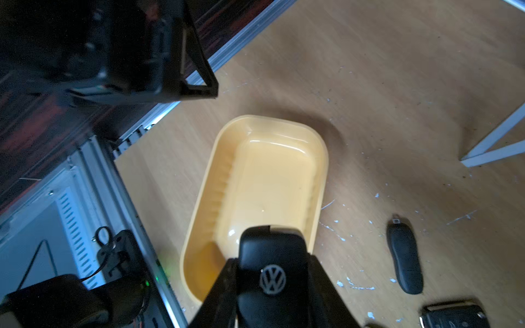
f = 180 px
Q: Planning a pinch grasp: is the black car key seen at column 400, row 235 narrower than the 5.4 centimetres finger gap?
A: Yes
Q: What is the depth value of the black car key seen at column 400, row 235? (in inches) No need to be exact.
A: About 10 inches
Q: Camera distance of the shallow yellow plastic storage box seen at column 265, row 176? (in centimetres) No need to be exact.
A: About 32 centimetres
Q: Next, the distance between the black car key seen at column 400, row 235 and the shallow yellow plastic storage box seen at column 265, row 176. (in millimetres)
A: About 205 millimetres
